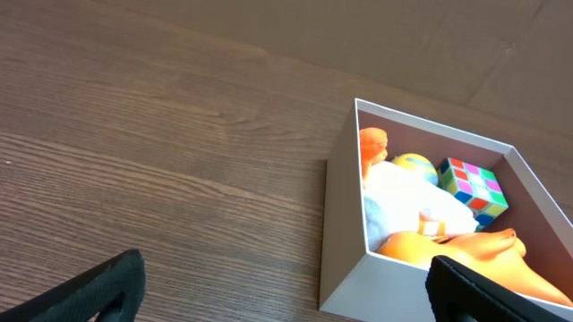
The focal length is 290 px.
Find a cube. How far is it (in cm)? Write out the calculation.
Pixel: (474, 187)
Opposite edges: (447, 157), (497, 216)
Size in pixels = sqrt((497 - 447)**2 + (216 - 157)**2) = 77 px
Physical size ~ 8.1 cm
Depth = focal length * physical size / size in pixels = 290 * 8.1 / 77 = 30.5 cm
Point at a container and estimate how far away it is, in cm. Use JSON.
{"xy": [342, 224], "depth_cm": 23.6}
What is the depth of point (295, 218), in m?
0.293
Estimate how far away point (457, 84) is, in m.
0.594
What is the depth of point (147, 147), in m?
0.313
